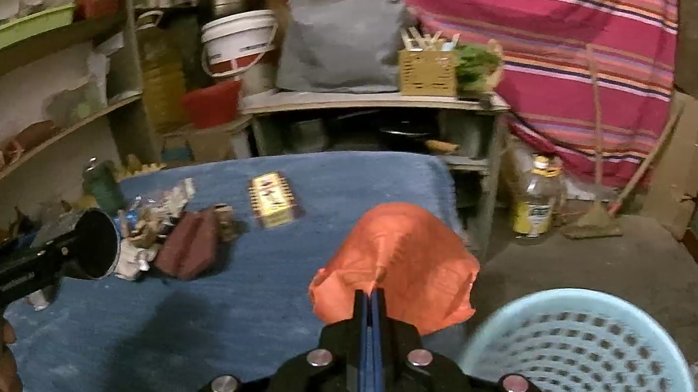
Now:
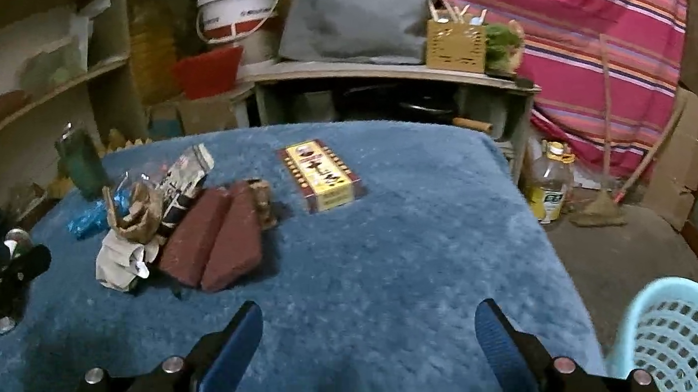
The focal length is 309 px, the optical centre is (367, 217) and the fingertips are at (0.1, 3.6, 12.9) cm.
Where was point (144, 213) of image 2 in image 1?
[145, 228]
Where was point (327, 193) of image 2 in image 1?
[271, 214]
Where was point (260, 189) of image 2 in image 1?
[223, 212]
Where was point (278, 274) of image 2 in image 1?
[228, 271]
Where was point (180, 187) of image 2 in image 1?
[171, 210]
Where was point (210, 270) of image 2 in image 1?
[184, 267]
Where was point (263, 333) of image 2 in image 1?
[208, 306]
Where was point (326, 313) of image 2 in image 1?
[249, 296]
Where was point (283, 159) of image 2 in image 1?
[248, 188]
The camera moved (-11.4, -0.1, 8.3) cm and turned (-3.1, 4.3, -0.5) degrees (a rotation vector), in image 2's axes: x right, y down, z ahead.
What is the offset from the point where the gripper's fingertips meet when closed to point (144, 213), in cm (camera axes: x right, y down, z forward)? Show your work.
Match in image 1: (145, 228)
Lens distortion: too large to triangulate
Estimated depth ≈ 21.1 cm
Right of the camera ≈ -18.8 cm
Down from the camera ≈ -0.3 cm
Offset = (right, down, depth) − fingertips = (-18.8, -0.3, 21.1) − (0.1, 3.6, 12.9) = (-18.9, -3.9, 8.2) cm
Would closing now pinch that exact spot? no
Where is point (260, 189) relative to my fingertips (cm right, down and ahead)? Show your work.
Match in image 1: (223, 212)
Lens distortion: too large to triangulate
Estimated depth ≈ 25.9 cm
Right of the camera ≈ -9.4 cm
Down from the camera ≈ -2.5 cm
Offset = (right, down, depth) − fingertips = (-9.4, -2.5, 25.9) − (0.1, 3.6, 12.9) = (-9.5, -6.1, 13.0) cm
Would closing now pinch that exact spot? no
